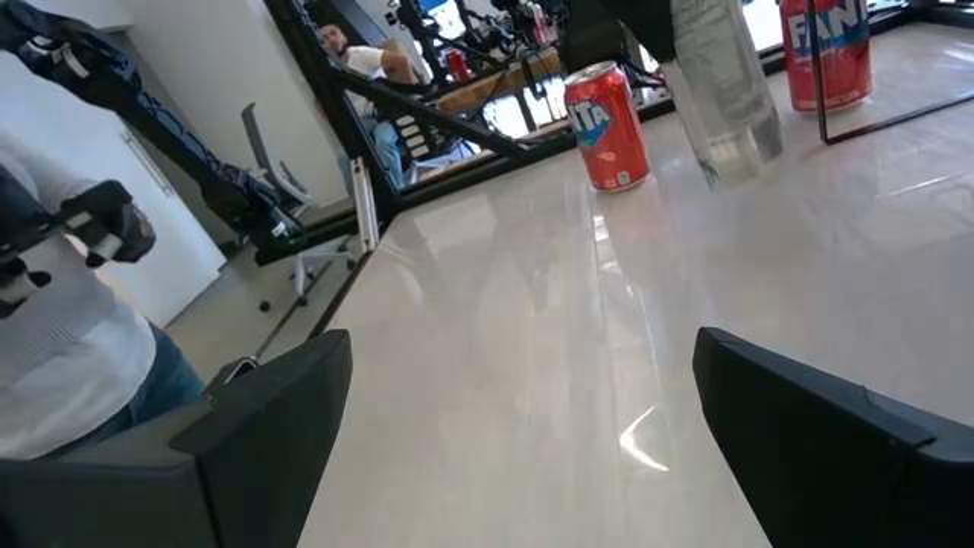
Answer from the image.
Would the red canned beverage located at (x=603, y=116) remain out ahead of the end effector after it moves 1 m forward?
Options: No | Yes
No

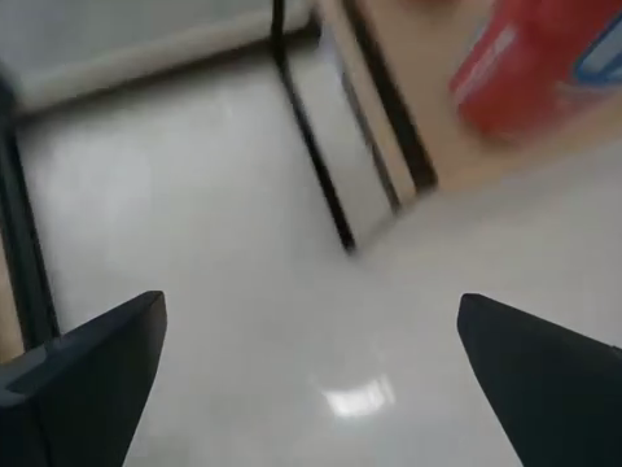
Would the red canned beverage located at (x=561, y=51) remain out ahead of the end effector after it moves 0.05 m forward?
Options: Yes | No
Yes

